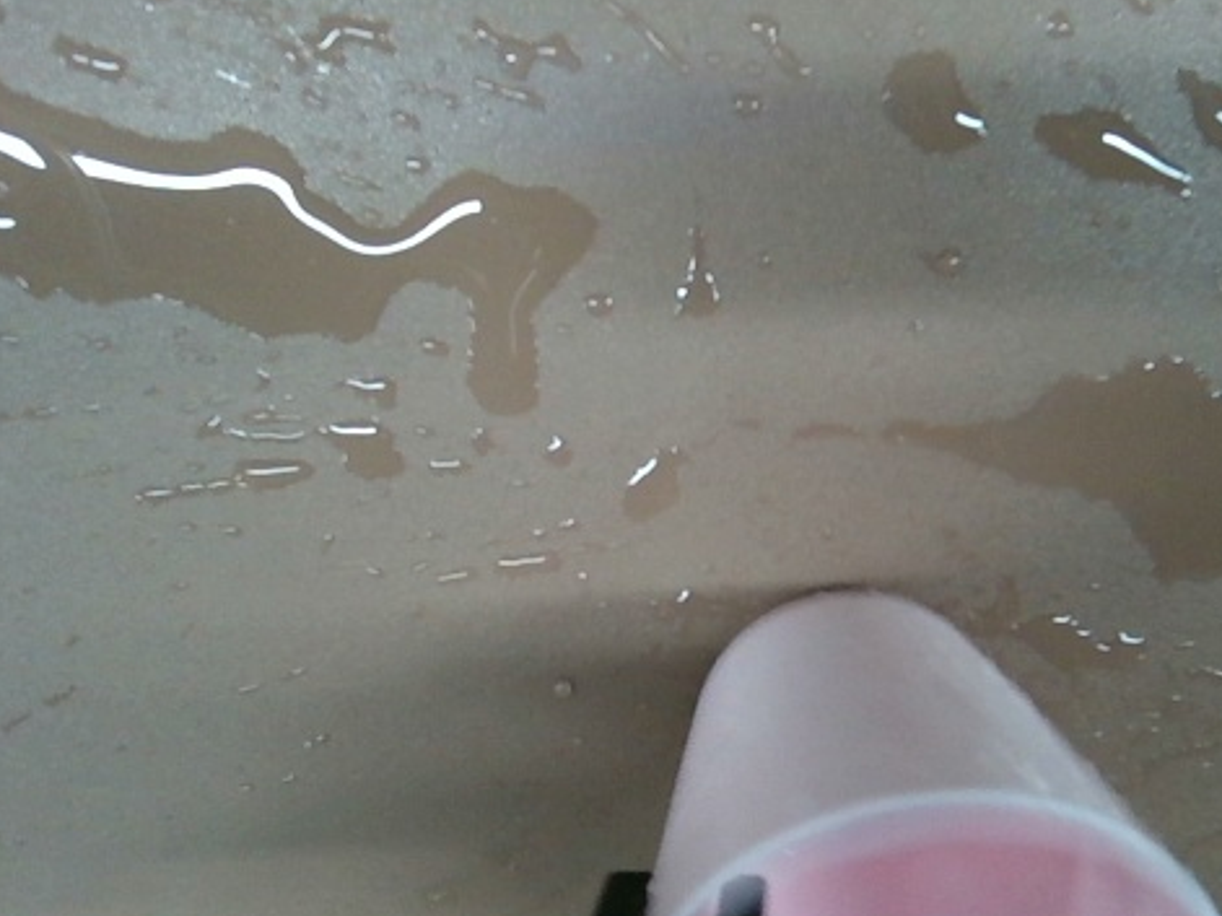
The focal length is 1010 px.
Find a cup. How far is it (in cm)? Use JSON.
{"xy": [953, 867], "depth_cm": 19.4}
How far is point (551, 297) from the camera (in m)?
0.17
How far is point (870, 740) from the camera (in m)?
0.14
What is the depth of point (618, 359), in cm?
17.2
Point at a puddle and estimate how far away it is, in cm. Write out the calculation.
Position in the image: (37, 193)
Edge pixels: (214, 314), (255, 132)
Size in the image = sqrt((255 - 214)^2 + (314 - 132)^2) = 187 px
True size ≈ 3.0 cm
Distance = focal length * true size / size in the image = 1010 * 3.0 / 187 = 16.2 cm
